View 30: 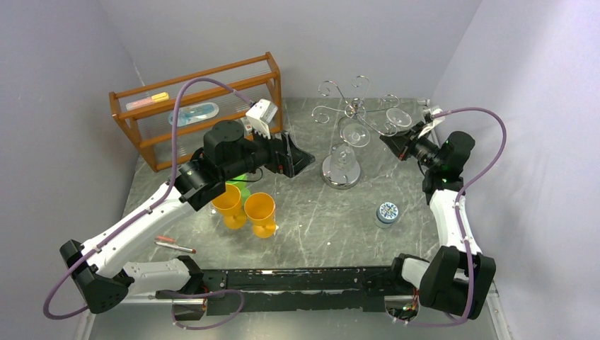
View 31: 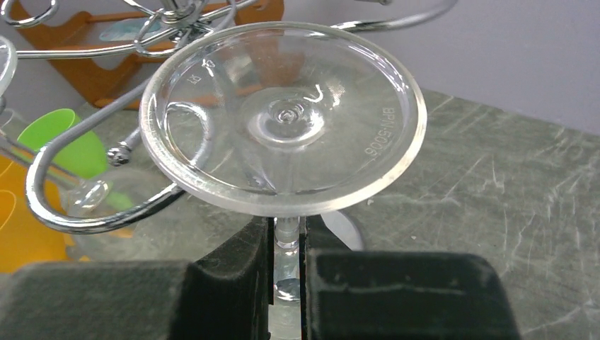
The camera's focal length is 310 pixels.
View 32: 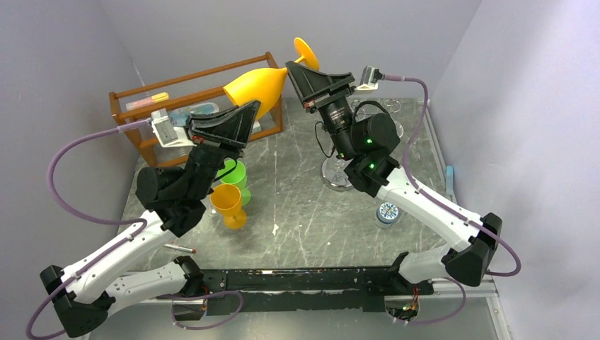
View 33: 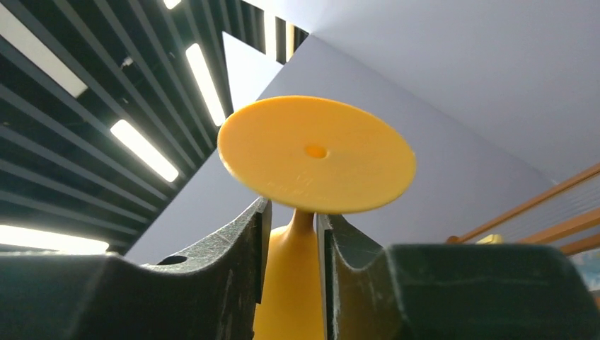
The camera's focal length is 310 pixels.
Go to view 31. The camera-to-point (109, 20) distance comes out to 65.8 cm.
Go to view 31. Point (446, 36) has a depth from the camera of 46.8 cm.
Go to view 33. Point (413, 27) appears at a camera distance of 63.2 cm.
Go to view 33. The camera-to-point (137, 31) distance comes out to 195.0 cm.
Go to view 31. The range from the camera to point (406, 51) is 53.0 cm.
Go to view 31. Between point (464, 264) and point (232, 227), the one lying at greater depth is point (232, 227).
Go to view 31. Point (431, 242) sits 38.3 cm from the camera.
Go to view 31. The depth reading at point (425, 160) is 45.9 cm.
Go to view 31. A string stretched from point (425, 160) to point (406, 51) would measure 20.4 cm.
